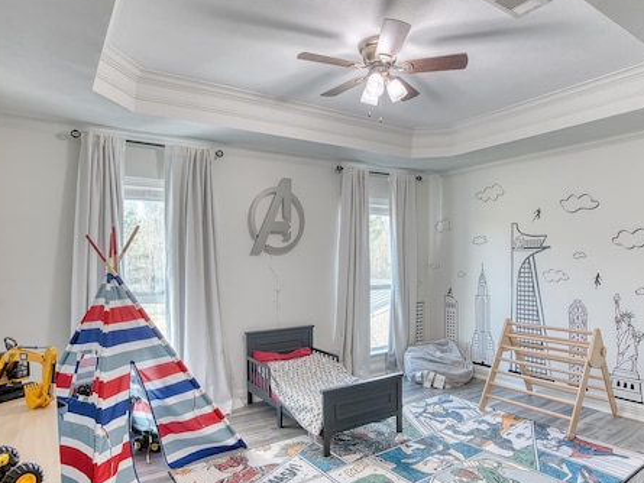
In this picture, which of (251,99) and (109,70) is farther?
(251,99)

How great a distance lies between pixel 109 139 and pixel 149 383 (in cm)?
200

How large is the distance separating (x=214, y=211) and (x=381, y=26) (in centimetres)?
224

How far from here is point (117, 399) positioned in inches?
100

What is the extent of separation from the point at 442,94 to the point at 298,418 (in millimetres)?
2835

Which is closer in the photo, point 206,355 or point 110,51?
point 110,51

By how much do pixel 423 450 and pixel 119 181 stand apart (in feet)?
10.5

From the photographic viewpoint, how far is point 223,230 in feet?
13.7

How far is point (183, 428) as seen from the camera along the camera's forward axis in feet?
9.77

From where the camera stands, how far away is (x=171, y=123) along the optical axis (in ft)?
11.4

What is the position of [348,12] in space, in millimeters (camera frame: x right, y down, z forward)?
(145, -1245, 2416)

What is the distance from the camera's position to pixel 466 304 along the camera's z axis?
17.1 ft

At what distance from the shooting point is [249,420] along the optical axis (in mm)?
3745

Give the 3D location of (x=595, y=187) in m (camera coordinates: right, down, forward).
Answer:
(2.59, -0.50, 4.05)

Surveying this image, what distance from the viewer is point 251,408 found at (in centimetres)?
402

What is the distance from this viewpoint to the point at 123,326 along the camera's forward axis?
275 cm

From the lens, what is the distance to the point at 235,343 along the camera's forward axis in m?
4.16

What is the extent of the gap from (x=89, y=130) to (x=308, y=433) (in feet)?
9.72

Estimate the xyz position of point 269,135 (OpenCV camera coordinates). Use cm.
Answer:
(-45, -92, 382)

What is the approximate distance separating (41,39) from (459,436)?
3.75m

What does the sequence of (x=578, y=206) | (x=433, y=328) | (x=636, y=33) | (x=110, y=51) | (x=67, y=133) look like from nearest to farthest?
1. (x=636, y=33)
2. (x=110, y=51)
3. (x=67, y=133)
4. (x=578, y=206)
5. (x=433, y=328)

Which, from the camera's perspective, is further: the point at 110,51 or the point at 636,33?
the point at 110,51

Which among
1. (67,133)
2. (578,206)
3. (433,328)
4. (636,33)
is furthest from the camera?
(433,328)
